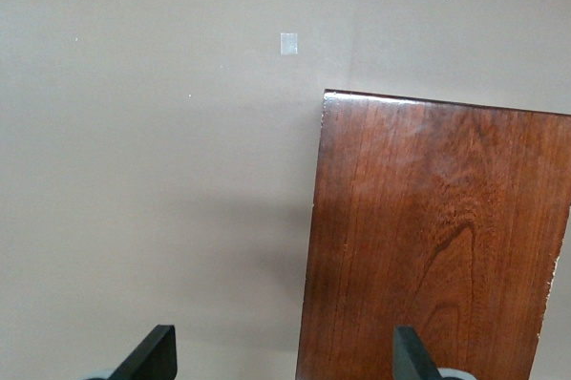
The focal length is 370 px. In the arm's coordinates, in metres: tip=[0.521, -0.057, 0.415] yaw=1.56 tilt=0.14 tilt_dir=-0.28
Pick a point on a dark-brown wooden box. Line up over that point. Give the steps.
Dark-brown wooden box: at (442, 199)
Going straight down, the gripper lands at: (312, 177)
Gap right in the picture ≈ 0.136 m
Gap up in the picture ≈ 0.013 m, after correcting for the viewing angle (in raw pixels, the point is below the landing spot)
Picture right, in the arm's axes = (cos(yaw), sin(yaw)) = (cos(1.56), sin(1.56)) = (0.011, 1.000)
Picture up, in the arm's axes = (-sin(yaw), cos(yaw)) = (-1.000, 0.011)
Move = gap right · picture right + gap up · picture up = 0.136 · (0.011, 1.000) + 0.013 · (-1.000, 0.011) = (-0.012, 0.136) m
Target = tip + move = (0.521, -0.057) + (-0.012, 0.136) = (0.509, 0.079) m
Distance to move = √((-0.012)² + 0.136²) = 0.137 m
Lined up before the move (within 0.02 m)? 0.137 ≥ 0.02, so no
